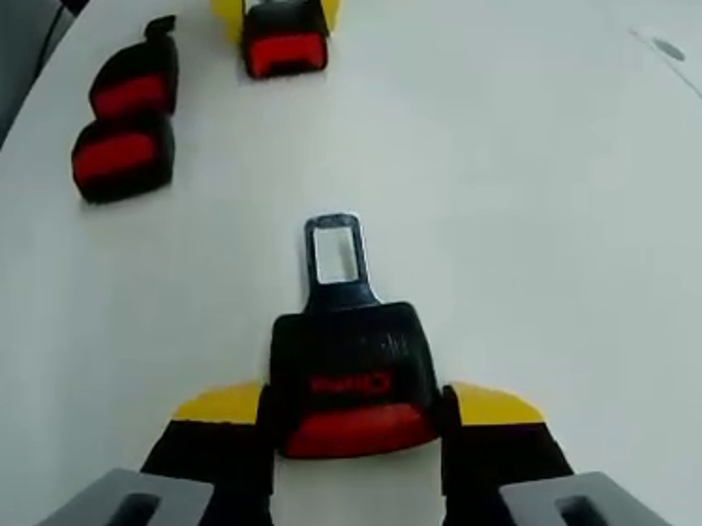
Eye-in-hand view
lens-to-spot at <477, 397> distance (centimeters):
10.1
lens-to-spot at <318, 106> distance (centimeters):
21.5
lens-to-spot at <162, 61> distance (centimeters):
18.7
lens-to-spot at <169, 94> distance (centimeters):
19.3
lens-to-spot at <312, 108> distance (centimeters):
21.4
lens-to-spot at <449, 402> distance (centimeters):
10.5
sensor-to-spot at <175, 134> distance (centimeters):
20.5
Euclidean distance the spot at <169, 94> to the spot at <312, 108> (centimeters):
8.3
